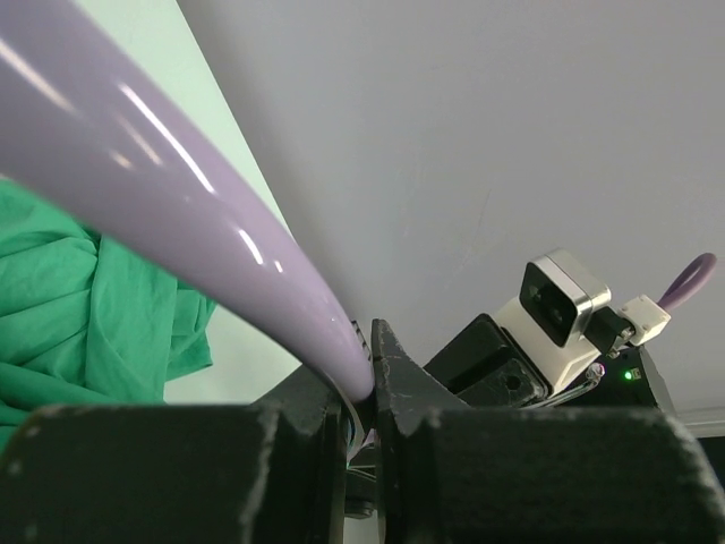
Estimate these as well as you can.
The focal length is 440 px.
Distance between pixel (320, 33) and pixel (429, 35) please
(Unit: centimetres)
16 centimetres

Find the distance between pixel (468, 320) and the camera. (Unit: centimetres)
75 centimetres

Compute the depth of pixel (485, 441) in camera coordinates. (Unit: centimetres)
3 centimetres

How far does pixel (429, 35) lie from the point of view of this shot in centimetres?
58 centimetres

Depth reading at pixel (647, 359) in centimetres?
28 centimetres

